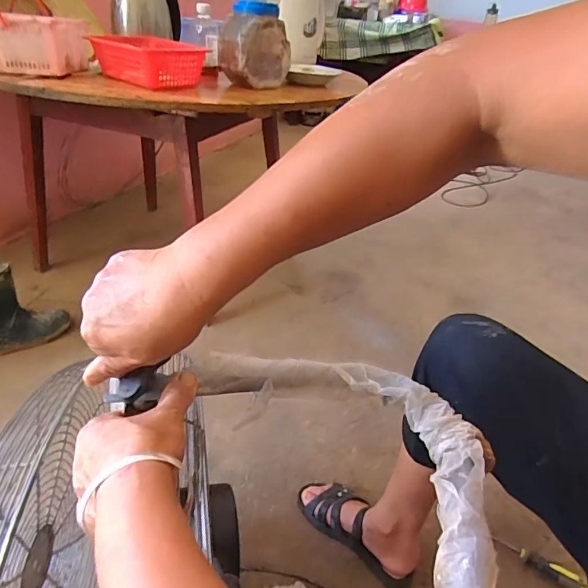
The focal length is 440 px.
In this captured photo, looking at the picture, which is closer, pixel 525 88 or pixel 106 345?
pixel 525 88

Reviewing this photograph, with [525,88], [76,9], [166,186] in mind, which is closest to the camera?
[525,88]

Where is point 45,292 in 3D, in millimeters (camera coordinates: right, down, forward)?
(-769, -4, 1348)

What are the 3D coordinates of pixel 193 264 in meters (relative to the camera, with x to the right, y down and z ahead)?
(-0.066, -0.019, 0.285)

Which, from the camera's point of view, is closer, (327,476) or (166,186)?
(327,476)

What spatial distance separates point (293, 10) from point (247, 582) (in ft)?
4.503

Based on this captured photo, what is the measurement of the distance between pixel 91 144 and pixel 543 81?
1732mm

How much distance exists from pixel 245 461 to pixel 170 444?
70.9 cm

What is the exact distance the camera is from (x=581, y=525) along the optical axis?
426 mm

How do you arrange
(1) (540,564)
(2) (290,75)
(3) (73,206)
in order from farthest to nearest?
(3) (73,206) > (2) (290,75) > (1) (540,564)

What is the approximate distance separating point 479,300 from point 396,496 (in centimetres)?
107.2

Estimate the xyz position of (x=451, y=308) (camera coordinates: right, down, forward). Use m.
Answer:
(0.572, 0.053, 1.588)

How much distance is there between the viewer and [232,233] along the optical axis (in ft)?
0.912

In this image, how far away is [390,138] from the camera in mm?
268

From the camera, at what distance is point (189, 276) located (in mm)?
285

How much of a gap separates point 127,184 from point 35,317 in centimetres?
91.2

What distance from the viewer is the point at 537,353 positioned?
541 millimetres

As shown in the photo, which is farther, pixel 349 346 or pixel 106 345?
pixel 349 346

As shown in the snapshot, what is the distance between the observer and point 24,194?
1447 mm

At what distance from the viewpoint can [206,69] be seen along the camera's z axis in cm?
105.0

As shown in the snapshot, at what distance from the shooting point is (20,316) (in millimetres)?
1130

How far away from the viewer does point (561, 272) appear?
1.748 metres

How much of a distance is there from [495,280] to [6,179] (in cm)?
172.3
